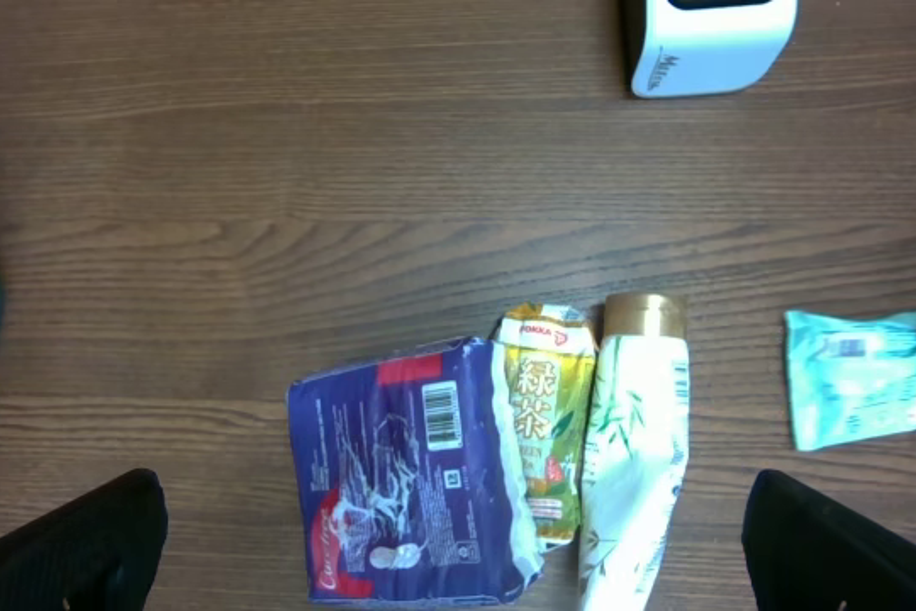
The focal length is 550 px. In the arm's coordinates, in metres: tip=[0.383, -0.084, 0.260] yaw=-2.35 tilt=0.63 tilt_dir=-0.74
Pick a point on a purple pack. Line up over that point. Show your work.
Purple pack: at (407, 476)
Going straight down, the gripper lands at: (453, 438)
Gap right in the image ≈ -0.023 m
Gap up in the image ≈ -0.018 m
Image right, in the arm's axes = (cos(yaw), sin(yaw)) = (cos(-2.35), sin(-2.35)) = (-0.703, -0.711)
Image up, in the arm's axes = (-sin(yaw), cos(yaw)) = (0.711, -0.703)
Move = gap right × image right + gap up × image up = -0.023 × (-0.703, -0.711) + (-0.018) × (0.711, -0.703) = (0.003, 0.029) m
Target = tip + move = (0.383, -0.084) + (0.003, 0.029) = (0.386, -0.055) m
Length of the move = √(0.003² + 0.029²) = 0.029 m
Already lined up (within 0.02 m)? 0.029 ≥ 0.02, so no
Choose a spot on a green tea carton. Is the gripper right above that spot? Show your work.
Green tea carton: at (545, 423)
Going straight down, the gripper lands at: (453, 438)
Gap right in the image ≈ 0.050 m
Gap up in the image ≈ 0.006 m
Image right, in the arm's axes = (cos(yaw), sin(yaw)) = (cos(-2.35), sin(-2.35)) = (-0.703, -0.711)
Image up, in the arm's axes = (-sin(yaw), cos(yaw)) = (0.711, -0.703)
Move = gap right × image right + gap up × image up = 0.050 × (-0.703, -0.711) + 0.006 × (0.711, -0.703) = (-0.031, -0.040) m
Target = tip + move = (0.383, -0.084) + (-0.031, -0.040) = (0.352, -0.124) m
Length of the move = √((-0.031)² + (-0.040)²) = 0.051 m
Lined up (within 0.02 m)? 0.051 ≥ 0.02, so no
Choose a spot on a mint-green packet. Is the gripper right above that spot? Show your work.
Mint-green packet: at (874, 374)
Going straight down, the gripper lands at: (453, 438)
Gap right in the image ≈ 0.265 m
Gap up in the image ≈ 0.037 m
Image right, in the arm's axes = (cos(yaw), sin(yaw)) = (cos(-2.35), sin(-2.35)) = (-0.703, -0.711)
Image up, in the arm's axes = (-sin(yaw), cos(yaw)) = (0.711, -0.703)
Move = gap right × image right + gap up × image up = 0.265 × (-0.703, -0.711) + 0.037 × (0.711, -0.703) = (-0.160, -0.214) m
Target = tip + move = (0.383, -0.084) + (-0.160, -0.214) = (0.223, -0.298) m
Length of the move = √((-0.160)² + (-0.214)²) = 0.267 m
Lined up (within 0.02 m)? 0.267 ≥ 0.02, so no
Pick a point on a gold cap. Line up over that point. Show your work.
Gold cap: at (643, 316)
Going straight down, the gripper lands at: (453, 438)
Gap right in the image ≈ 0.109 m
Gap up in the image ≈ 0.067 m
Image right, in the arm's axes = (cos(yaw), sin(yaw)) = (cos(-2.35), sin(-2.35)) = (-0.703, -0.711)
Image up, in the arm's axes = (-sin(yaw), cos(yaw)) = (0.711, -0.703)
Move = gap right × image right + gap up × image up = 0.109 × (-0.703, -0.711) + 0.067 × (0.711, -0.703) = (-0.029, -0.125) m
Target = tip + move = (0.383, -0.084) + (-0.029, -0.125) = (0.354, -0.209) m
Length of the move = √((-0.029)² + (-0.125)²) = 0.128 m
Already lined up (within 0.02 m)? 0.128 ≥ 0.02, so no
